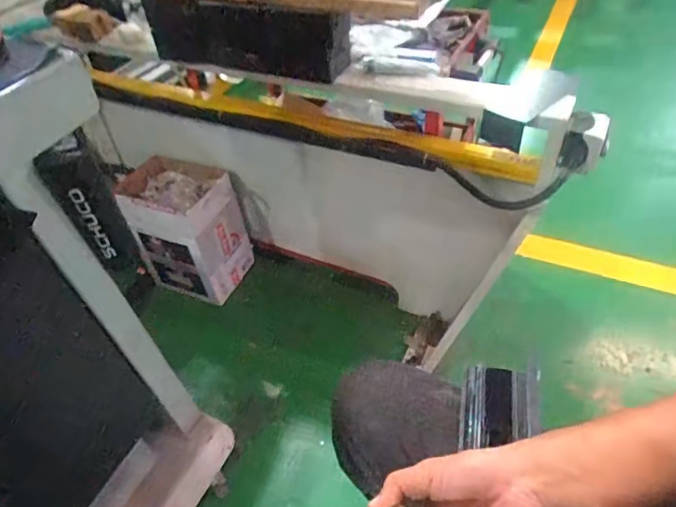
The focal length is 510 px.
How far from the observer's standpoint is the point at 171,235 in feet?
4.847

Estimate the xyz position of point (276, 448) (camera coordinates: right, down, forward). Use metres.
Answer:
(-0.151, 0.479, 1.254)

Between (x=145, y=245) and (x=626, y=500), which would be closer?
(x=626, y=500)

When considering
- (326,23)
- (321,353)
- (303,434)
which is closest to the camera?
(326,23)

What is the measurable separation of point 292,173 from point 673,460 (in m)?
1.091

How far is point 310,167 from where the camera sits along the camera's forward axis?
50.47 inches

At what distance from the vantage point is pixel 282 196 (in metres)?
1.427

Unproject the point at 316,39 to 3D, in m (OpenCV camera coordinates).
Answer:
(-0.042, -0.415, 0.992)

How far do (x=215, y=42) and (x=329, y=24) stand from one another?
0.912 ft

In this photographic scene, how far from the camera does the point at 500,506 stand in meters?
0.388

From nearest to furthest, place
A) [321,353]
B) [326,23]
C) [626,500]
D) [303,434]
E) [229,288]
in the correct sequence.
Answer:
[626,500], [326,23], [303,434], [321,353], [229,288]

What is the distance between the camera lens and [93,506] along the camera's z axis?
108.1 cm

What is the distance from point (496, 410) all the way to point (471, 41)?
93.5 cm

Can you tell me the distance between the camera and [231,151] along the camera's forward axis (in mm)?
1496

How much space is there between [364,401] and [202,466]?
0.739m

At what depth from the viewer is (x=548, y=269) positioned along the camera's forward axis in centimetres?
160.3

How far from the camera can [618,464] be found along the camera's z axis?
379 mm

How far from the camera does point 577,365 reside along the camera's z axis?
1.384m

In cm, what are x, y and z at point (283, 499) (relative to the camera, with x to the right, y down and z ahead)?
(-12.9, 57.7, 119.6)

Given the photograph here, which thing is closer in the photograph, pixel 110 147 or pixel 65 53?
pixel 65 53

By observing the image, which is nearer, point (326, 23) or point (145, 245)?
point (326, 23)

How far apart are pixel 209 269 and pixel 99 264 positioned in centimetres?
67.2

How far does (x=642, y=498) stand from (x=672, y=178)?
84.04 inches
